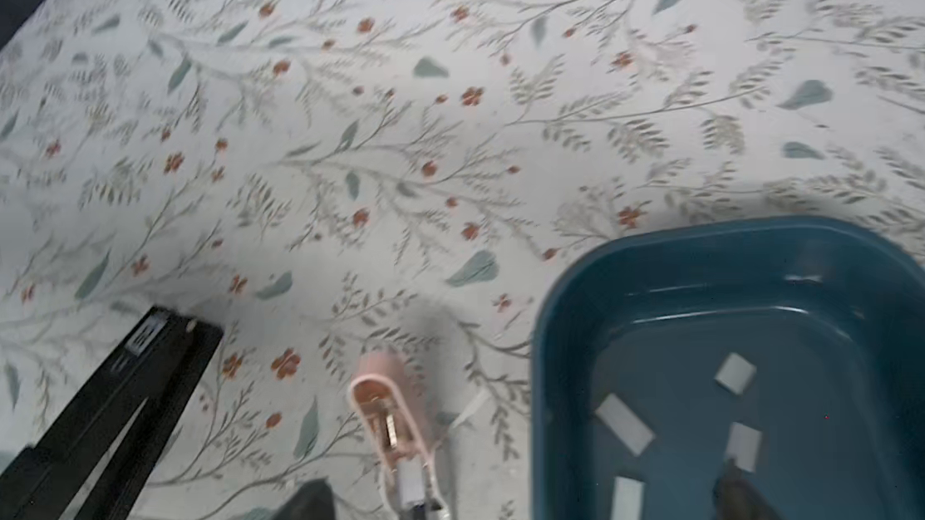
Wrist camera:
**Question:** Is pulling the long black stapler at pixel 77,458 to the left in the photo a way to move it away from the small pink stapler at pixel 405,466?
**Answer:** Yes

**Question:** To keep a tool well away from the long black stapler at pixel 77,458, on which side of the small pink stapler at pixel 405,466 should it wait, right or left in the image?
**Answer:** Right

